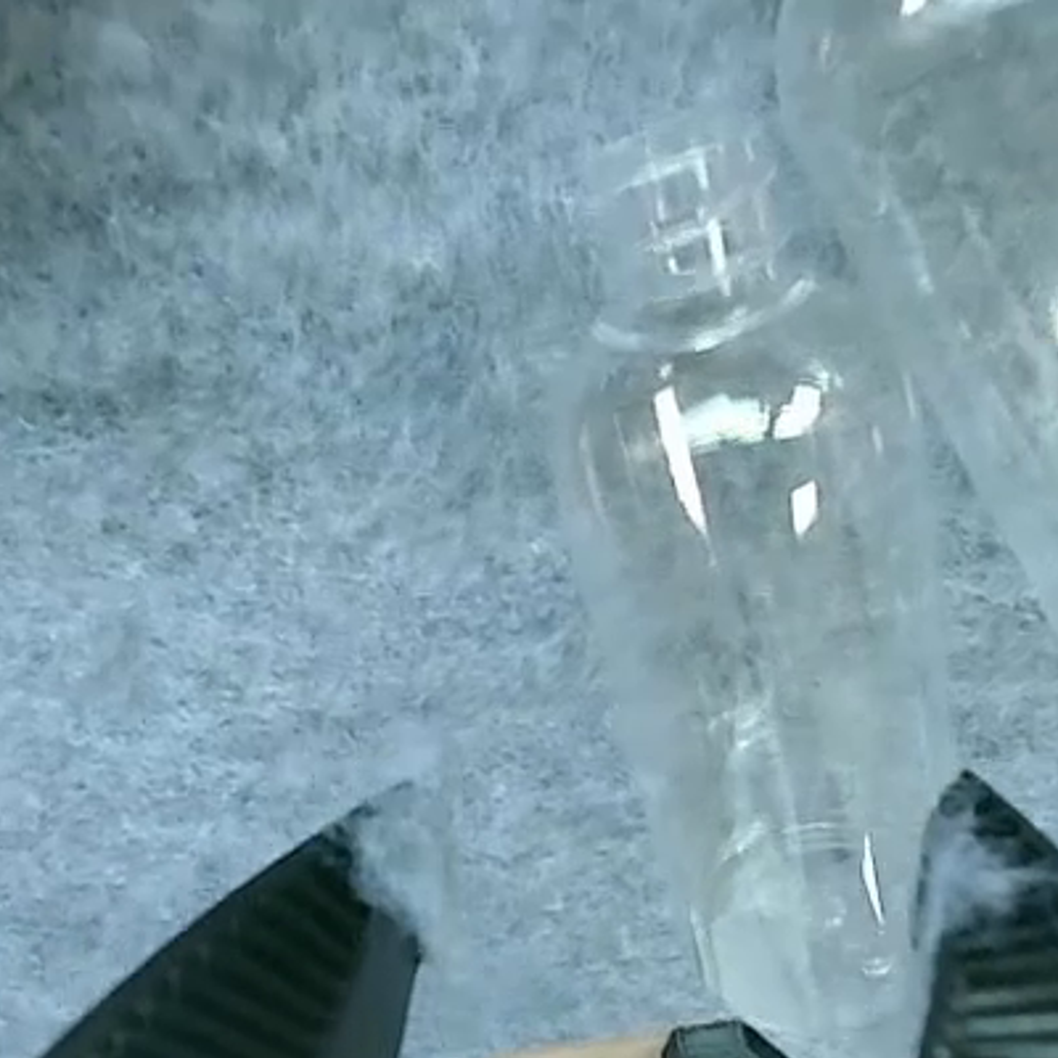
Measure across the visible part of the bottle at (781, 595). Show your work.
Physical span ≈ 4.8 cm
Edges: (592, 624), (935, 573)
Span in the image = √((935 - 592)² + (624 - 573)²) = 347 px
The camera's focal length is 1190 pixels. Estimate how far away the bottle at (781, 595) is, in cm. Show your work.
Depth = focal length · physical span / span in the image = 1190 · 4.8 / 347 = 16.5 cm
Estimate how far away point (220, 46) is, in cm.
13.2
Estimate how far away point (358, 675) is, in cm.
17.8
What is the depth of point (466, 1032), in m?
0.220
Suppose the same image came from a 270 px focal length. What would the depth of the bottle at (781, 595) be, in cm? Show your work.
Depth = focal length · physical span / span in the image = 270 · 4.8 / 347 = 3.7 cm
